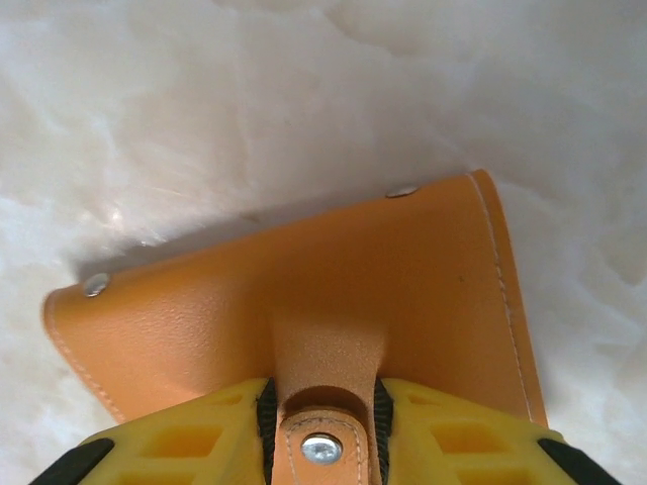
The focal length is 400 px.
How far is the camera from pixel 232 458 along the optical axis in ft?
0.200

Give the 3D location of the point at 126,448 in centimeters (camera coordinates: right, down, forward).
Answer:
(-3.1, 3.1, 6.2)

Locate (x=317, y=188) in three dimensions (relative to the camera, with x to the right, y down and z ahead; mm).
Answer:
(-1, -13, 88)

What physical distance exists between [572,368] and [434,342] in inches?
1.68

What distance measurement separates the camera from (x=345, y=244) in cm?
7.9

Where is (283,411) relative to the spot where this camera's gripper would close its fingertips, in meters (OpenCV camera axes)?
(-0.010, 0.004, 0.000)

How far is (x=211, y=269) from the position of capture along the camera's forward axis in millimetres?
84

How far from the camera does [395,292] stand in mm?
81

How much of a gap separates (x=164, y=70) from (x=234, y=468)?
76mm

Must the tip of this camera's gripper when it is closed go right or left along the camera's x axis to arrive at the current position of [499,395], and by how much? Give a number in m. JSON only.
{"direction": "right", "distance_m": 0.038}

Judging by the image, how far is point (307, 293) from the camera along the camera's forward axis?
0.083 metres

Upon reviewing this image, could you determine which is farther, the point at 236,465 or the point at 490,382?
the point at 490,382

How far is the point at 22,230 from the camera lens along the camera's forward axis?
10.0 centimetres

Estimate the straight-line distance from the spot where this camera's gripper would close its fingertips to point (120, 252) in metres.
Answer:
0.062

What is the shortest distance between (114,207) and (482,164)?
84 millimetres

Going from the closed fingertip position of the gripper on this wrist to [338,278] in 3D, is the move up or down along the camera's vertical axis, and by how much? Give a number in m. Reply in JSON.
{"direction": "up", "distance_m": 0.029}

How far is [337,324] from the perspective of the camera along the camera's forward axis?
0.085 meters

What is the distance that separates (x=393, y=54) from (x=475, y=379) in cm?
6.9

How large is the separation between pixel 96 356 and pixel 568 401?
0.389 feet

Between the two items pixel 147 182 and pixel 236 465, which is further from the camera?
pixel 147 182

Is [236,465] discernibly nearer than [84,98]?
Yes

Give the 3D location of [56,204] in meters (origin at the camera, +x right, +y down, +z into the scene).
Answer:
(-0.065, -0.010, 0.096)

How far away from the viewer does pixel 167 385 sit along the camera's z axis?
0.095 metres

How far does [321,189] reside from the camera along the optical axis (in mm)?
87

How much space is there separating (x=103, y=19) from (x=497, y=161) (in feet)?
0.278
